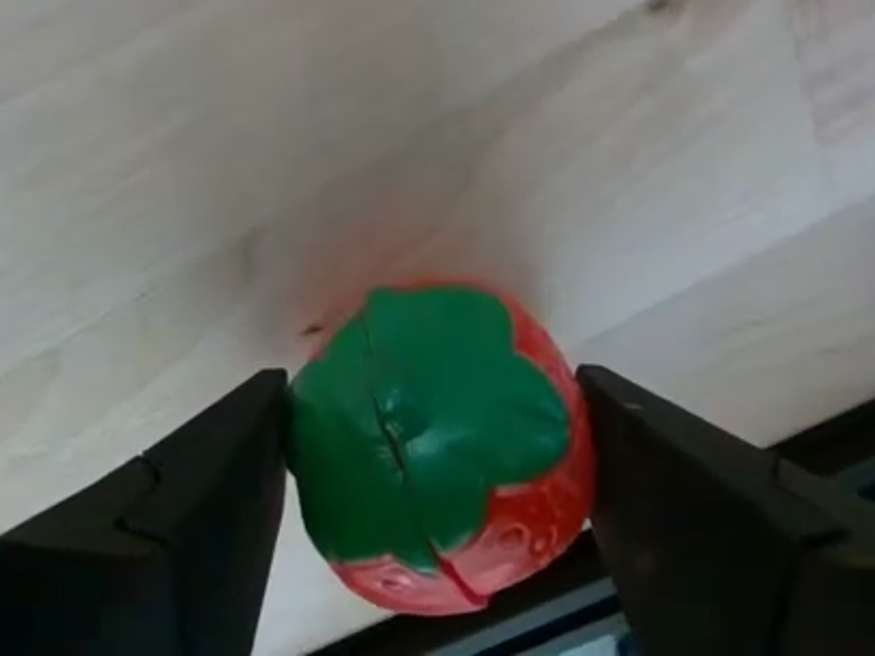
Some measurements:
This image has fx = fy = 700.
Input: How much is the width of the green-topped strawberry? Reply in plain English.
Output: The real width of the green-topped strawberry is roughly 0.039 meters.
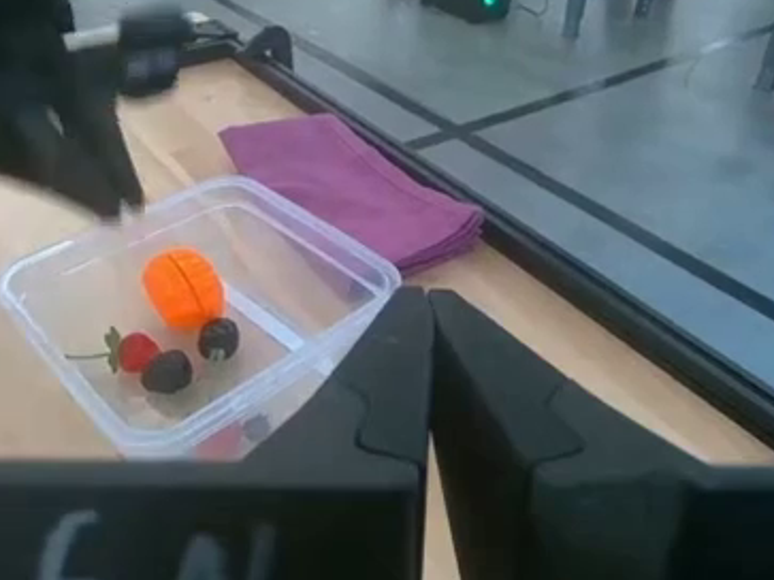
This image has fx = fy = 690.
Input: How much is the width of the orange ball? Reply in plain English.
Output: The real width of the orange ball is roughly 0.041 meters.
